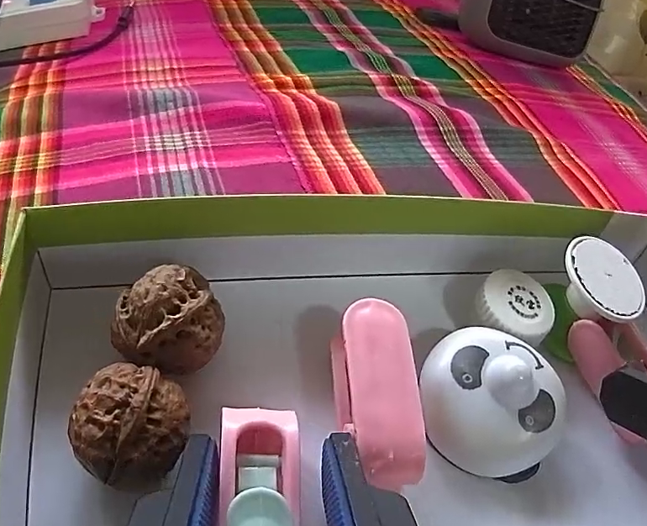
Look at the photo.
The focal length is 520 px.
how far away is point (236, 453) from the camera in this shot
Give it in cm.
11.1 cm.
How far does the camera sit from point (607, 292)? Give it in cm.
15.0 cm.
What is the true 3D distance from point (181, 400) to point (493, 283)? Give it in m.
0.102 m.
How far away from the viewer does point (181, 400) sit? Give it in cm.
11.5 cm.
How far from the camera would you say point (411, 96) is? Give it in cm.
28.0 cm.
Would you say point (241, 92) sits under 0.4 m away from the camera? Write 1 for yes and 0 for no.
1
